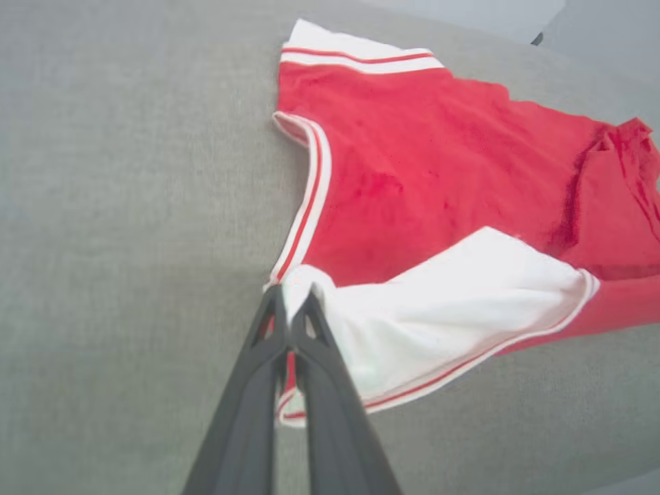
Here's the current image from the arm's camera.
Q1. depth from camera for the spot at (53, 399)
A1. ~16.7 centimetres.

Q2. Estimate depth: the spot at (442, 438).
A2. ~22.1 centimetres.

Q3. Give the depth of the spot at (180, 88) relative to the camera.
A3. ~24.5 centimetres.

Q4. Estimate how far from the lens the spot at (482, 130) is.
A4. ~29.5 centimetres.

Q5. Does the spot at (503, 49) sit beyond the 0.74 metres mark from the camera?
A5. No.

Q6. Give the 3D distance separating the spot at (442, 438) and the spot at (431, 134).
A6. ~22.4 centimetres.

